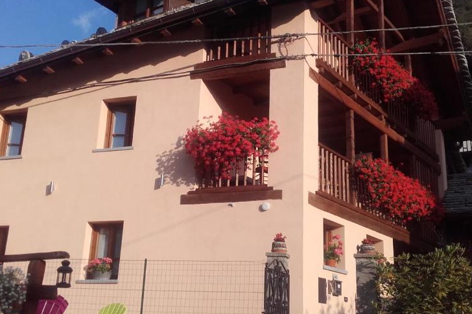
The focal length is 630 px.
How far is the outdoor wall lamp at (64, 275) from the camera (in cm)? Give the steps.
Edges: (65, 259), (64, 288)
Actual span ≈ 34.9 cm
Apparent span = √((65 - 64)² + (288 - 259)²) = 29 px
Depth = focal length × actual span / apparent span = 630 × 34.9 / 29 = 758.2 cm
